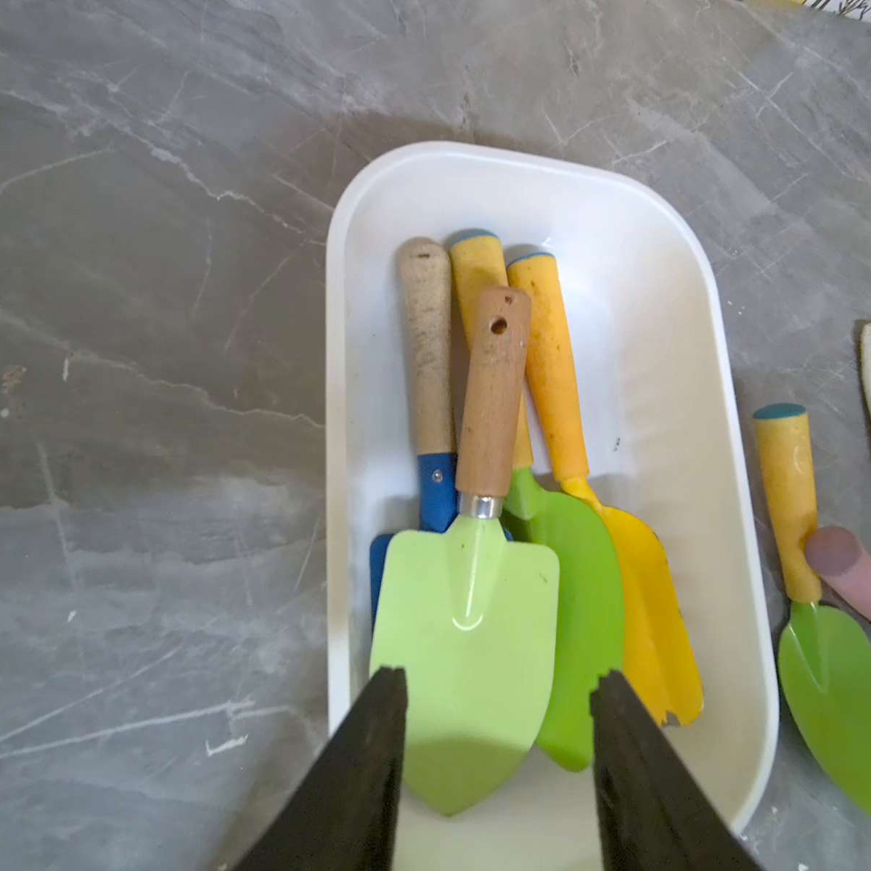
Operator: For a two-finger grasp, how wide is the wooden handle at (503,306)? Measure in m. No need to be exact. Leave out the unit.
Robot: 0.02
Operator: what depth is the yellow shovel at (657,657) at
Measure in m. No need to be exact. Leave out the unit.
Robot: 0.20
